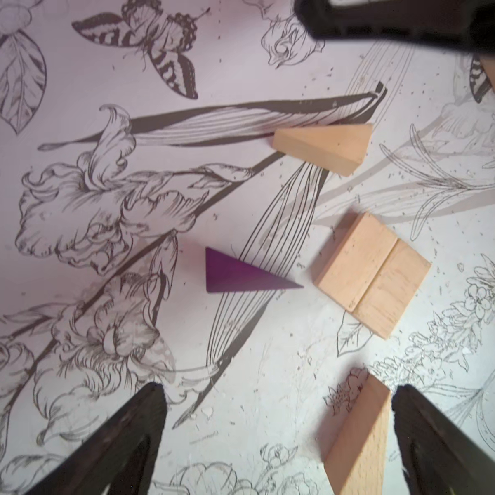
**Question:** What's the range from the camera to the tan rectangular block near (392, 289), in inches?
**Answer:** 7.5 in

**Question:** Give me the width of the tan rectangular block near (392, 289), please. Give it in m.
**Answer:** 0.029 m

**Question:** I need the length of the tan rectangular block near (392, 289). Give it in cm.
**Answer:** 5.9 cm

